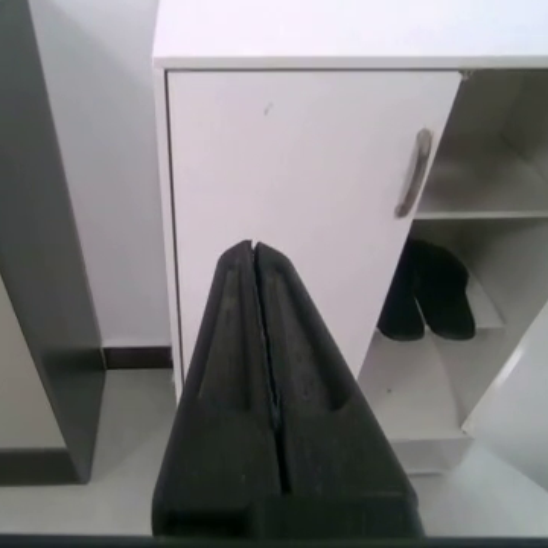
A gripper closing on the black slipper located at x=439, y=268 needs an opening of about 8.3 centimeters.
From the viewpoint of this photo, the black slipper located at x=439, y=268 is 80.7 centimeters away.
Between the handle located at x=422, y=143 and the dark baseboard located at x=125, y=356, the one closer to the camera is the handle.
